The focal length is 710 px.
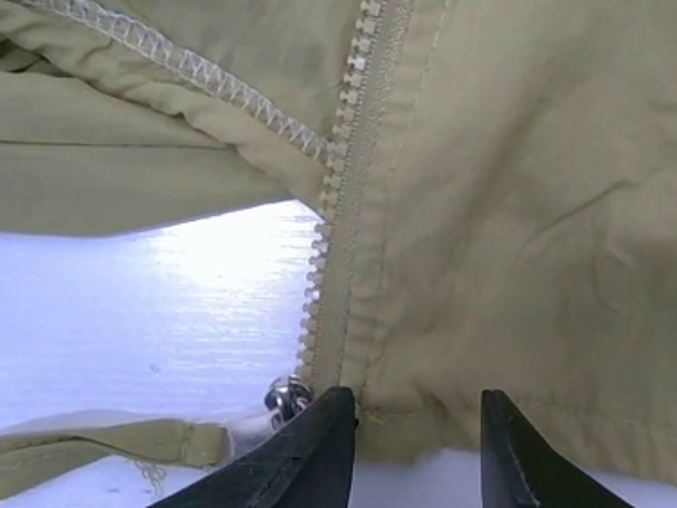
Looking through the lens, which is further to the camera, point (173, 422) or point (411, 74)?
point (173, 422)

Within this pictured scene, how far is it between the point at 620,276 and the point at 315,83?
2.92 inches

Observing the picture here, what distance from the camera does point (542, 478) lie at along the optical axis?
0.296 feet

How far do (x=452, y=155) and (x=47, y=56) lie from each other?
8.2cm

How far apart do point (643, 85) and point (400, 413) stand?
8.5cm

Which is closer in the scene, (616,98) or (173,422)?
(616,98)

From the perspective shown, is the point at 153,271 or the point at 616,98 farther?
the point at 153,271

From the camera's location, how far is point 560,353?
0.148 meters

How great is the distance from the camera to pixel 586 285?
5.73 inches

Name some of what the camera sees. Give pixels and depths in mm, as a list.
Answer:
- bluish-white glare [213, 260]: 162 mm

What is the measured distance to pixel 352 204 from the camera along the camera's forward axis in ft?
0.485

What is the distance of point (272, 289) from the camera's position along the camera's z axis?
162 mm

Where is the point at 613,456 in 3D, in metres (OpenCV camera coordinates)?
(0.061, 0.045, 0.149)

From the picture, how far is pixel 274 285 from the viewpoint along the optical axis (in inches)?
6.36

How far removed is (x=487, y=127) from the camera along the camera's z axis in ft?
0.461

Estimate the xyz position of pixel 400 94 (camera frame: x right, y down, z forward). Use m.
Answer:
(0.012, -0.031, 0.142)

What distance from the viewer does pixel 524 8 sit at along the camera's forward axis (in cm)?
13.7

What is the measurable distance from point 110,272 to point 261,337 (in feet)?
0.117
